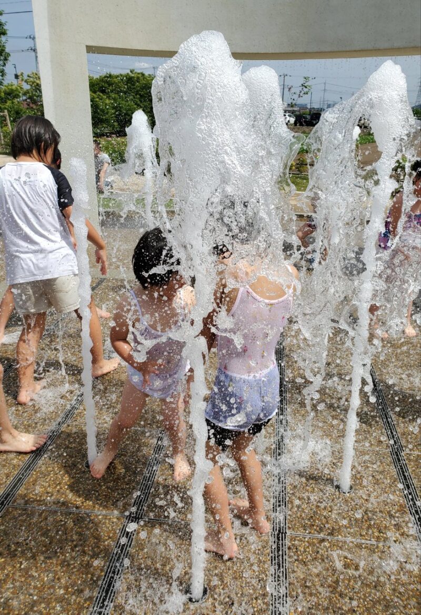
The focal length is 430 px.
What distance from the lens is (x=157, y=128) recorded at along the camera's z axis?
1.83 m

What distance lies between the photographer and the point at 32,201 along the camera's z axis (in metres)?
2.44

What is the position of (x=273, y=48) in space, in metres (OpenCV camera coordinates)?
(1.01, -4.14, 6.89)

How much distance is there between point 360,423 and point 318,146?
15.2ft

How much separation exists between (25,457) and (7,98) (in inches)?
884

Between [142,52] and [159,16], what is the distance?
57 cm

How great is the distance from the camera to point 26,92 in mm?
20688

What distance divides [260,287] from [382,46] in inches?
268

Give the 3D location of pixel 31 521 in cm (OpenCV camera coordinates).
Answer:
(-81, 97, 196)

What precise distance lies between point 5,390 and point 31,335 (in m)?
0.43

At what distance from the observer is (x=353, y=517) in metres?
2.01

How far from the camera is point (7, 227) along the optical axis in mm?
2482

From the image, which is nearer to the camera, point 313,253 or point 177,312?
point 177,312

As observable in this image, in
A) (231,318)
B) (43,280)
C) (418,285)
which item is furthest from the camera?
(418,285)

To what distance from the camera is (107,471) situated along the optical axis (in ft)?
7.38

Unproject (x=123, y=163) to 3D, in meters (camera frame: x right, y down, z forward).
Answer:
(-2.36, -3.93, 11.77)

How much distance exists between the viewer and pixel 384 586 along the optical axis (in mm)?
1707

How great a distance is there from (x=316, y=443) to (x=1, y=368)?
5.91 feet

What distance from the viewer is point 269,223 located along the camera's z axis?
1.96 metres

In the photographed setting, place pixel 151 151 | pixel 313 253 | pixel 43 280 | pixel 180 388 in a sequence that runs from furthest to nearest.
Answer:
pixel 151 151, pixel 313 253, pixel 43 280, pixel 180 388

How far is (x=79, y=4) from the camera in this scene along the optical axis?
20.8 ft

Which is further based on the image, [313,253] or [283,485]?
[313,253]

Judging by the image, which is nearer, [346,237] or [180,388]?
[180,388]
